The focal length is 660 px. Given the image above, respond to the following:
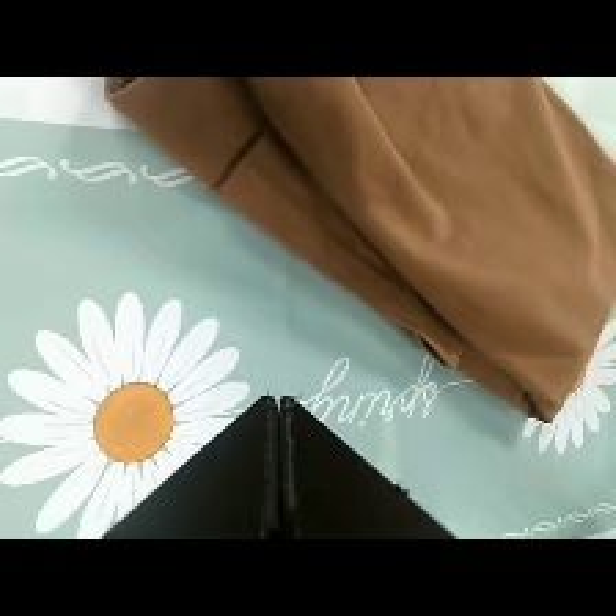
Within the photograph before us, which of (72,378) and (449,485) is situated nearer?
(72,378)

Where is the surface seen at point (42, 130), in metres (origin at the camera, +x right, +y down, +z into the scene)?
(-0.100, -0.077, 0.270)

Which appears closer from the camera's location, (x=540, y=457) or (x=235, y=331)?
(x=235, y=331)

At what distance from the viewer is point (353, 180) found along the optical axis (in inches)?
12.72

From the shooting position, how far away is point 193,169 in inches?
11.97

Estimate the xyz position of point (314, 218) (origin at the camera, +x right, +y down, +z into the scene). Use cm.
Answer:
(1.4, -5.1, 33.9)

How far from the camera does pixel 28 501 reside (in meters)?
0.280

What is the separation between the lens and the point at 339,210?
1.128 feet

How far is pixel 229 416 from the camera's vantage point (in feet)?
1.070

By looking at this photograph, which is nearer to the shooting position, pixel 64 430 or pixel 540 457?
pixel 64 430

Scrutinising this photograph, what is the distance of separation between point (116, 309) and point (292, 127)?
0.388 ft

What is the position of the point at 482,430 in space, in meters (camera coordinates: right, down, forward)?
(0.125, 0.072, 0.423)

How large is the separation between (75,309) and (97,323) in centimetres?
1.1

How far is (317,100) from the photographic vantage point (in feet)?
0.996

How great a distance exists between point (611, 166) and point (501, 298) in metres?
0.145

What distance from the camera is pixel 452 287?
357 millimetres

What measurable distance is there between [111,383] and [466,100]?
0.248 m

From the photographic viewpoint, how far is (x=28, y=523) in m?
0.281

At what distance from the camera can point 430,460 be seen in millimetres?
401

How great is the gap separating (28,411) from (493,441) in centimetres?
28.9

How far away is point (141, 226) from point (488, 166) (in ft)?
0.678
